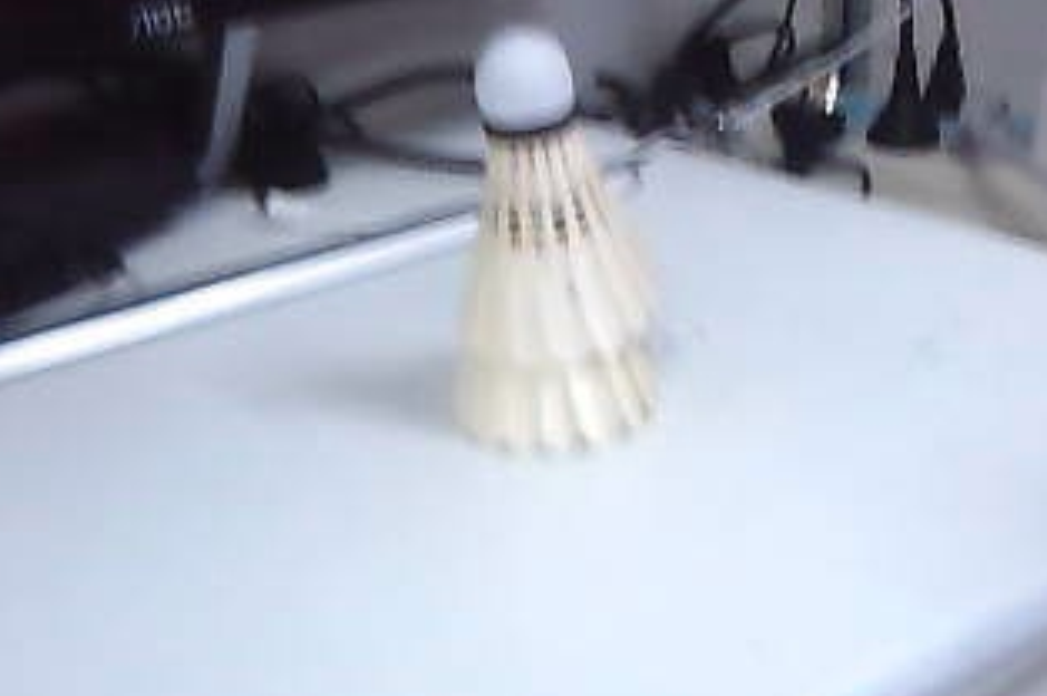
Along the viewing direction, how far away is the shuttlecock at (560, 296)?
16.5 inches
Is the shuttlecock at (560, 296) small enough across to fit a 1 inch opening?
no
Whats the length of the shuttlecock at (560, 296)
4.4 inches
